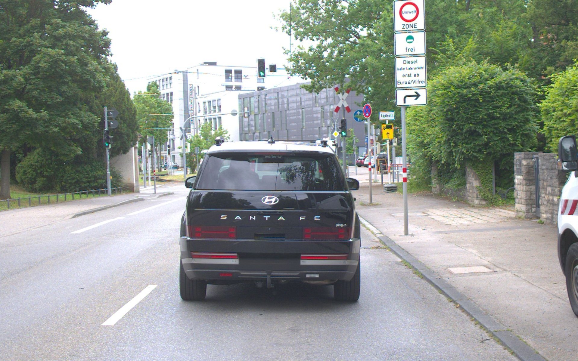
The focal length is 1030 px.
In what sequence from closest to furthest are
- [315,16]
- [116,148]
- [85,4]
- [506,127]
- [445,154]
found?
[506,127], [445,154], [85,4], [315,16], [116,148]

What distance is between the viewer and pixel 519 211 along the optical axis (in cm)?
2511

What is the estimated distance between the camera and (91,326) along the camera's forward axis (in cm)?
928

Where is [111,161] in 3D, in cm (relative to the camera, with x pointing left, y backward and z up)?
(933, -5480, 82)

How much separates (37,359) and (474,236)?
12.0m

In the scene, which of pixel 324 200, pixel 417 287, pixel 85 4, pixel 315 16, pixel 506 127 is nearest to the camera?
pixel 324 200

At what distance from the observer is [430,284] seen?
42.2 ft

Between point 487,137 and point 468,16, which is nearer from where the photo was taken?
point 487,137

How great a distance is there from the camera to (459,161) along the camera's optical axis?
92.4 feet

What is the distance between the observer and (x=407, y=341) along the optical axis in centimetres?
869

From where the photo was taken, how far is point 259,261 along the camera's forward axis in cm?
973

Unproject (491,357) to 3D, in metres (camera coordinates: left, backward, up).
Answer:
(-1.61, -8.14, -1.42)

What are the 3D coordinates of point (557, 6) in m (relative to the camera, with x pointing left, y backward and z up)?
(-8.85, -33.70, 5.54)

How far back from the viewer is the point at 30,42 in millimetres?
40007

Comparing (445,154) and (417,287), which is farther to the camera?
(445,154)

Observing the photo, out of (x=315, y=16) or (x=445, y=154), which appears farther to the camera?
(x=315, y=16)

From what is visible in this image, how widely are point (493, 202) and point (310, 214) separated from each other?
1896 cm

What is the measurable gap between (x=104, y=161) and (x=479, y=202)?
29.4m

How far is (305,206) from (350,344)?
5.32 feet

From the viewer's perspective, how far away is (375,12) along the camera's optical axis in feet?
141

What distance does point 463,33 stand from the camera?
3651 centimetres

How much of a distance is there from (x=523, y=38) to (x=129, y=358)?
29.4 metres

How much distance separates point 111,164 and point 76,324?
45878mm
